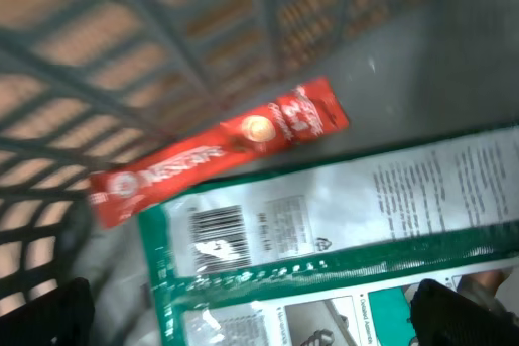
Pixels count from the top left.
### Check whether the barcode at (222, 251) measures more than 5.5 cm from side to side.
Nope.

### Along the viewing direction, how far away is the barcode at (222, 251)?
0.196 m.

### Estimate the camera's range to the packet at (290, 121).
0.199 m.

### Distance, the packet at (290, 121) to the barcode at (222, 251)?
0.089 m.

